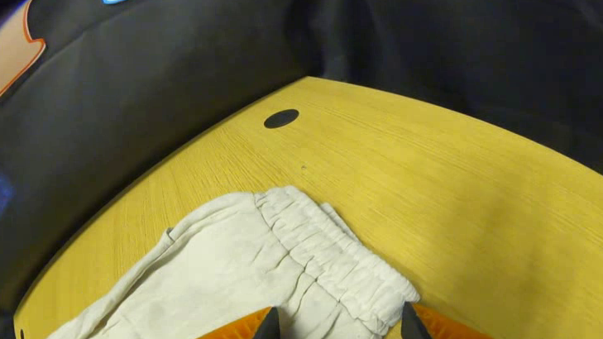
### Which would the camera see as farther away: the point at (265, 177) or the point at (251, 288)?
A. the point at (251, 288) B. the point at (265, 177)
B

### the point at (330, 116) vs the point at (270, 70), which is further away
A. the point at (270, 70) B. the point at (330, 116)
A

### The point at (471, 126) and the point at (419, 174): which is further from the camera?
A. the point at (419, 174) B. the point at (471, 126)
B

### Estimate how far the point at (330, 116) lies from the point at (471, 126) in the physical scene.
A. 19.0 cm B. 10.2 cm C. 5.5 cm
A

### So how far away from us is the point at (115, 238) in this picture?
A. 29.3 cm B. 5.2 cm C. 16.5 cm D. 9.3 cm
A

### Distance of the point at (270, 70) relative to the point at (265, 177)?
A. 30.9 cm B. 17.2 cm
A

